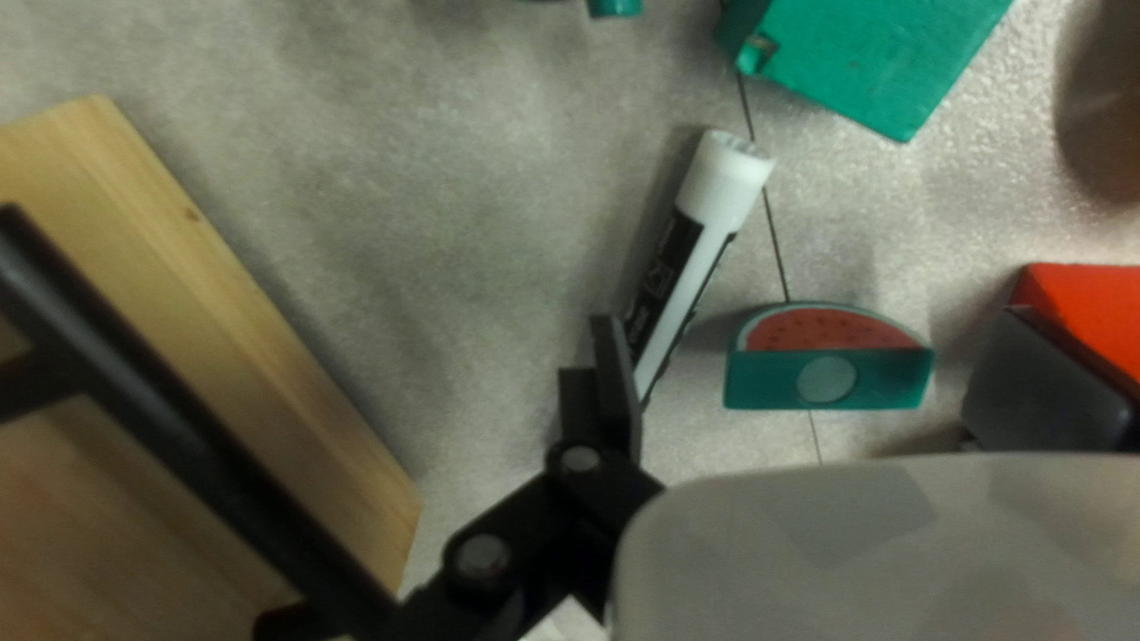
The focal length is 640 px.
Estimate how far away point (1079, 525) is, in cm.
7.7
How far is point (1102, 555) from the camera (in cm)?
7.3
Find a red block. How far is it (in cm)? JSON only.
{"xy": [1092, 314], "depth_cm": 16.2}
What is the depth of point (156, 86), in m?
0.162
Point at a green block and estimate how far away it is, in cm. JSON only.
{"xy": [879, 54], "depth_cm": 12.0}
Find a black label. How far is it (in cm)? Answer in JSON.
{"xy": [688, 248], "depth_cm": 16.1}
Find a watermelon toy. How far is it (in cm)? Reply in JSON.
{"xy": [829, 380], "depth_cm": 16.9}
